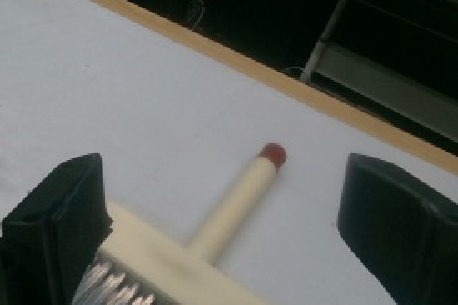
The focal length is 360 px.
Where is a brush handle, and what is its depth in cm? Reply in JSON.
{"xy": [210, 240], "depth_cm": 23.6}
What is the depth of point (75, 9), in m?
0.463
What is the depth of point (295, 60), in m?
1.698
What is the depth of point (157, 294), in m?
0.183
